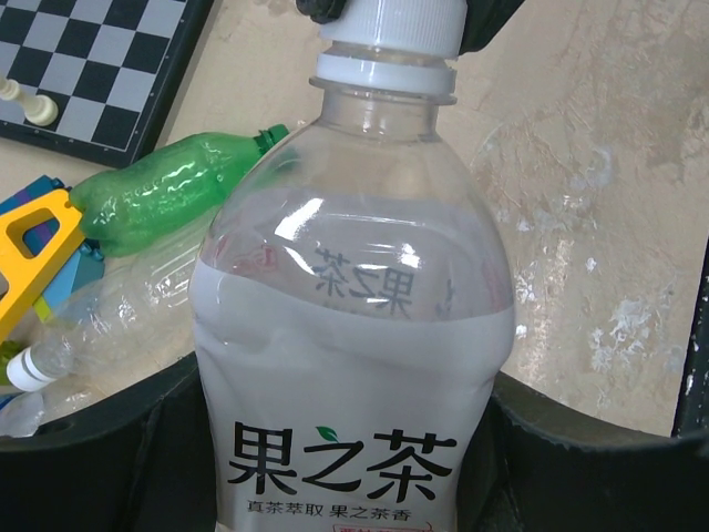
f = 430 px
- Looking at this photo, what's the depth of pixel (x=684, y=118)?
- roughly 315 millimeters
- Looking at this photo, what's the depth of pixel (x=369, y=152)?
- roughly 87 millimeters
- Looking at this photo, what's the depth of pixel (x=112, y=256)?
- roughly 314 millimeters
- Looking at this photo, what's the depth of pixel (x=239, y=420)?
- roughly 90 millimeters
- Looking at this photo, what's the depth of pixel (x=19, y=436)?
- roughly 302 millimeters
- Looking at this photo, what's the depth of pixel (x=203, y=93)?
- roughly 374 millimeters
